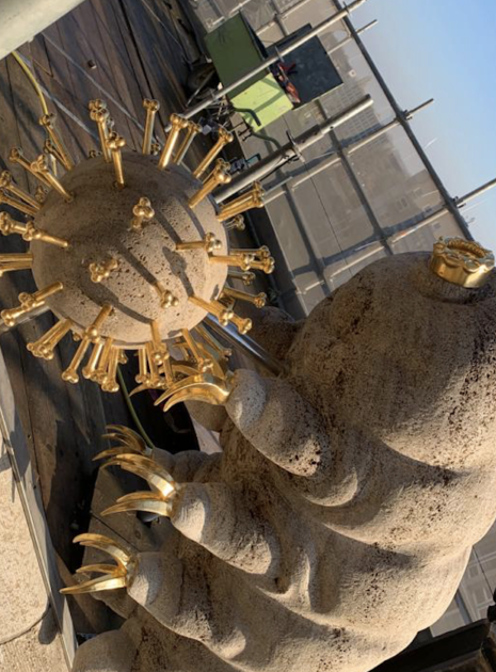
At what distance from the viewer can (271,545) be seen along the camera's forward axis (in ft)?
6.67

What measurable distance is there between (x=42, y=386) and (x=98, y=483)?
20.1 inches

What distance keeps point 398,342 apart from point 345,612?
0.83 m

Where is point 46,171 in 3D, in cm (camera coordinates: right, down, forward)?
(-56, -45, 191)

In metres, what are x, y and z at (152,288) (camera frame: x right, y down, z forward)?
(-0.26, -0.13, 1.86)

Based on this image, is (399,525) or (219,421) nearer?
(399,525)

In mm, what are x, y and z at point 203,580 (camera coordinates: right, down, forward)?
(-148, 810, 2264)

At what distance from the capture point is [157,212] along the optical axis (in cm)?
188

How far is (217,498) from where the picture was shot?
2043 millimetres

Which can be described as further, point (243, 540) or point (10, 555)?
point (10, 555)

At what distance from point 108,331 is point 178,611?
0.91 meters

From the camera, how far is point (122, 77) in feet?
18.7

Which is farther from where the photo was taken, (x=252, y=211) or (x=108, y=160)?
(x=252, y=211)

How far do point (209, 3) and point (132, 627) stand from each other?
28.6ft

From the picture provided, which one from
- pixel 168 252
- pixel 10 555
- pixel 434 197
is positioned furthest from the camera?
pixel 434 197

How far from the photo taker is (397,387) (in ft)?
6.30

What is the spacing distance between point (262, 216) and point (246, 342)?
541 cm

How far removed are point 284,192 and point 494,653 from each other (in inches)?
224

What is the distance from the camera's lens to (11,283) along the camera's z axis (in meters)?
3.00

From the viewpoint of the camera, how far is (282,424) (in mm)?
1918

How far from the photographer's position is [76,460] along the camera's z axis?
316 centimetres

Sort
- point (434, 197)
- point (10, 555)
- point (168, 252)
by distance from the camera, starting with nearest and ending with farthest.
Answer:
point (168, 252)
point (10, 555)
point (434, 197)

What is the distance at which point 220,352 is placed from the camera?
2225 millimetres
